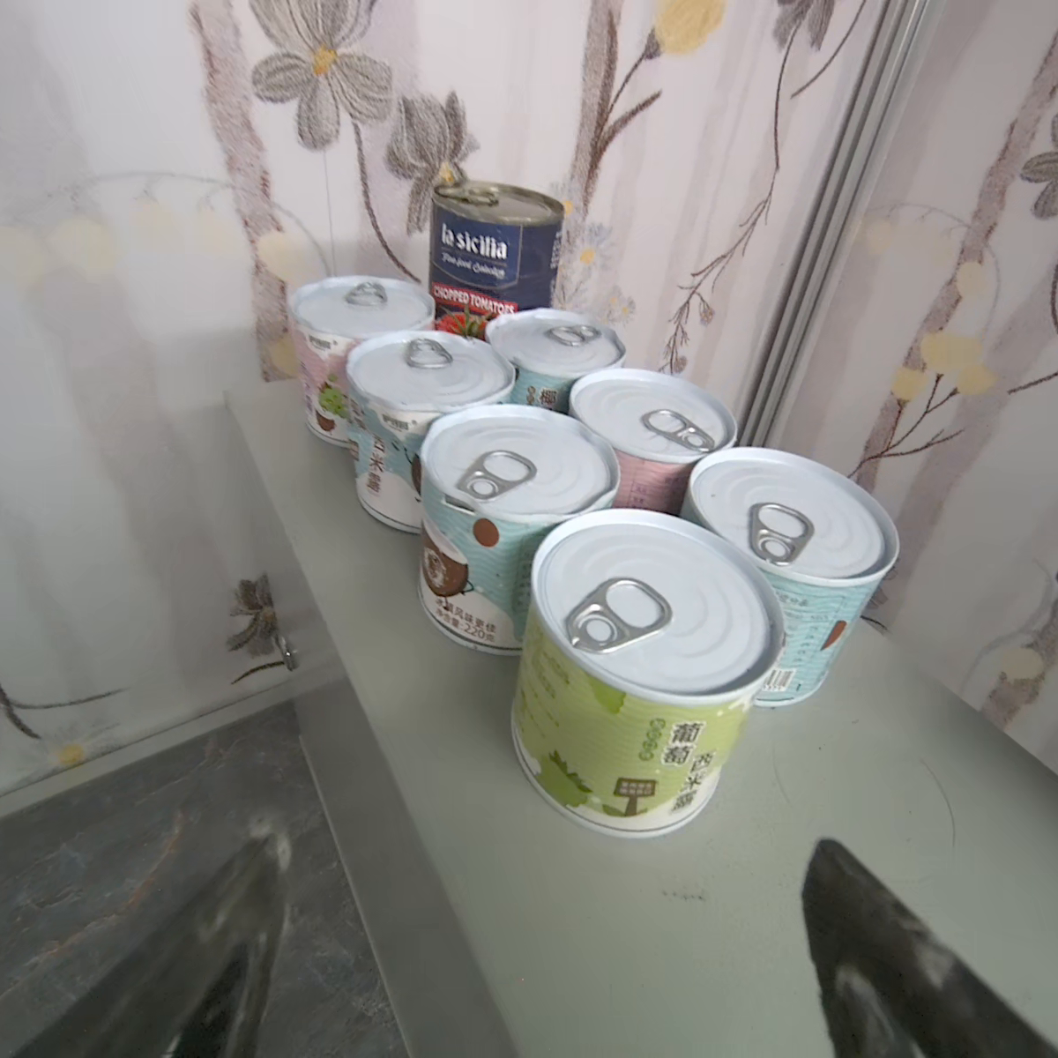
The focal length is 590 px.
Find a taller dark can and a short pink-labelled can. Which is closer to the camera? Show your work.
Taller dark can: pixel (497, 222), depth: about 30.0 cm
Short pink-labelled can: pixel (656, 416), depth: about 26.1 cm
Comparison: 26.1 < 30.0
Closer to the camera: short pink-labelled can
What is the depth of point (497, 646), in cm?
21.8
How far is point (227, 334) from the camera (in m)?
0.45
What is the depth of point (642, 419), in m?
0.26
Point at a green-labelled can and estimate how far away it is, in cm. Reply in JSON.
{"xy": [656, 614], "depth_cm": 16.8}
